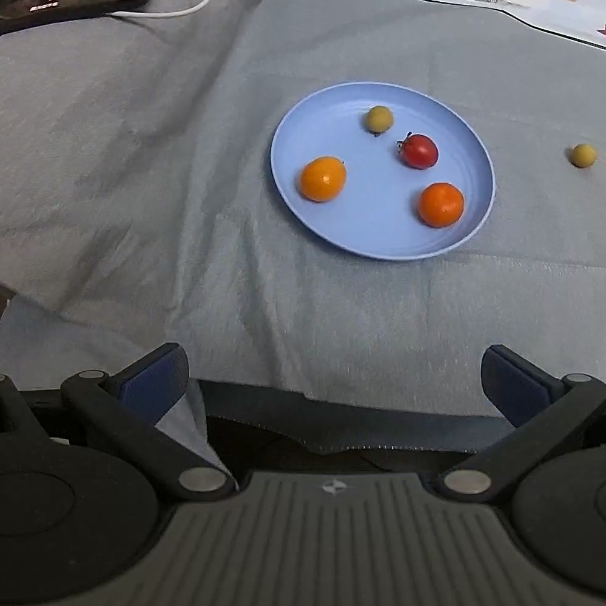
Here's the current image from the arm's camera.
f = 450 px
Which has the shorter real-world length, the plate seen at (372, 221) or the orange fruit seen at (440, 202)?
The orange fruit.
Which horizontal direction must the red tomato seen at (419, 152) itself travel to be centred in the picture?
Left.
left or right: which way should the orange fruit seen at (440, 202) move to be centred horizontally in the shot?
Left.
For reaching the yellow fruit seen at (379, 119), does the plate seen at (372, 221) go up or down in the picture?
Up.
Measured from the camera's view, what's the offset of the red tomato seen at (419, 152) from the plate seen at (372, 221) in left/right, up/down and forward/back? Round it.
Right: 4 cm, up: 6 cm, forward: 2 cm.
